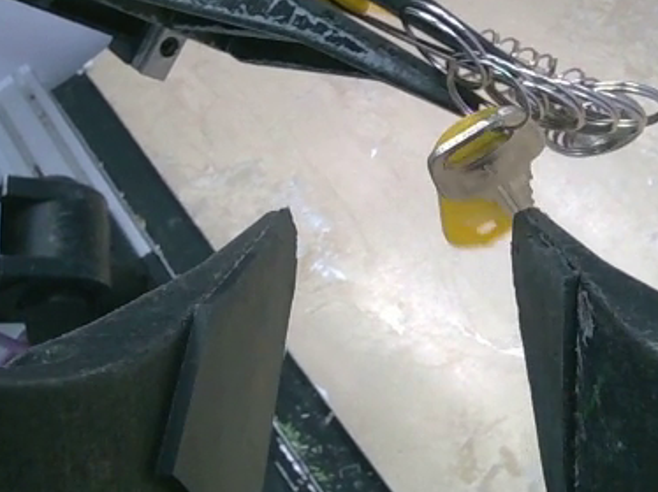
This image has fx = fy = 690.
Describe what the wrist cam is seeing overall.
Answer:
Two dark gripper fingers reach in from the bottom corners over a pale, mottled surface. A silver key and a yellow piece hang from a bunch of metal rings at the upper right, next to a dark bar. A black rounded part and some white ribbed material sit along the left side.
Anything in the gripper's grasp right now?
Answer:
No, the fingers are open with nothing held between them.
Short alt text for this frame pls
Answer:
Open gripper near hanging keys and metal rings
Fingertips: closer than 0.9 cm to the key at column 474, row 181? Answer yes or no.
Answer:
no
